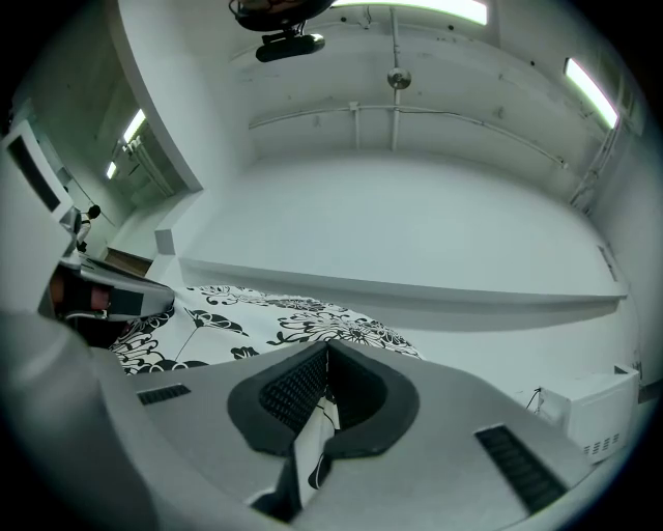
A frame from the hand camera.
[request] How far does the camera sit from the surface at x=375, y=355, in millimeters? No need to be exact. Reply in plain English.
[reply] 82 mm from the camera.
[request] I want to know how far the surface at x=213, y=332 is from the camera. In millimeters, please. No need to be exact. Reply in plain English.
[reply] It's roughly 120 mm from the lens.
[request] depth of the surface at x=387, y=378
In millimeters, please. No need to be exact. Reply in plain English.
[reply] Its depth is about 59 mm.
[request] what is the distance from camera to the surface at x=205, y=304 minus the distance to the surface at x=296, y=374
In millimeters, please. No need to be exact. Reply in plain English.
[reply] Around 68 mm deeper.
